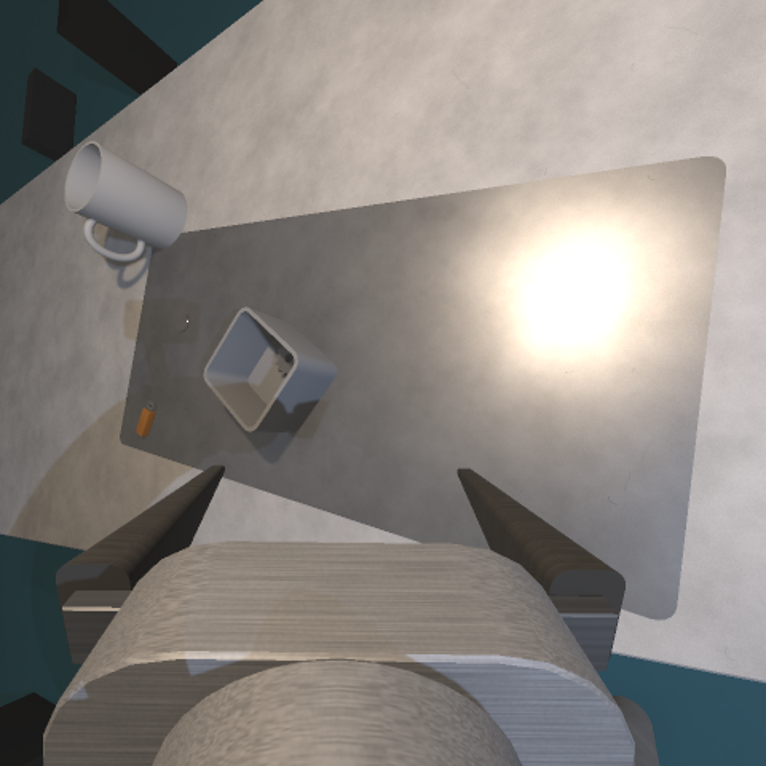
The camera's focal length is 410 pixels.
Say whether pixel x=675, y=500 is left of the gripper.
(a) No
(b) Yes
a
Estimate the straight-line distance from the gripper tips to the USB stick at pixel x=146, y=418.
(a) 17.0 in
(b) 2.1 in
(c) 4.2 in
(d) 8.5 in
a
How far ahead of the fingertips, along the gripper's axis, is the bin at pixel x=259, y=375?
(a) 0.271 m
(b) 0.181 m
a
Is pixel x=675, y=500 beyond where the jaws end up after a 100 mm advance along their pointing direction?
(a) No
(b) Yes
a
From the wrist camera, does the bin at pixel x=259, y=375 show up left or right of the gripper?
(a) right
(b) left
b
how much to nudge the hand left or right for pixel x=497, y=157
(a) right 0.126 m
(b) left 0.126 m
a
